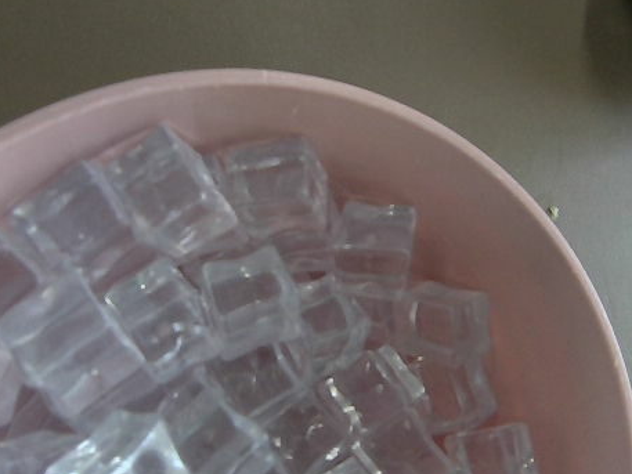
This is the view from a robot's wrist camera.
Query: How far is it from the point at (127, 44) over to the point at (447, 275)? (in millimetres)
Result: 140 millimeters.
Query: Order the point at (530, 299) and the point at (546, 2) by distance to the camera: which is closest?
Result: The point at (530, 299).
Query: I'd like the distance from the camera to the point at (127, 44). (in millimetres)
Result: 232 millimeters.
Query: Quick one: how much further out is the point at (447, 275) than the point at (36, 470)? (in millimetres)
Result: 40 millimeters.
Query: Checking: how far is the point at (226, 371) from my camera right now? (in millimetres)
Result: 187 millimeters.
Query: Checking: how far is the point at (36, 470) from the point at (226, 371)? (in millimetres)
Result: 53 millimeters.
Query: How far is the point at (530, 299) located from the point at (546, 2)? (in millimetres)
Result: 183 millimeters.
Query: What is the depth value of the point at (578, 104)? (in millimetres)
Result: 302 millimeters.
